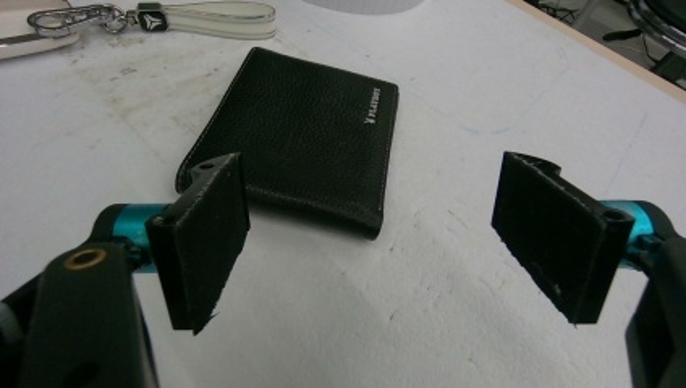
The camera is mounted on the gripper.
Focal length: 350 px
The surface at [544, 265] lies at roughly 92 mm from the camera.
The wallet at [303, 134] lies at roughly 185 mm from the camera.
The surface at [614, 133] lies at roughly 255 mm from the camera.
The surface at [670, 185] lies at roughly 232 mm from the camera.
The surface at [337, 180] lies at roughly 171 mm from the camera.
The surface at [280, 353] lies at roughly 137 mm from the camera.
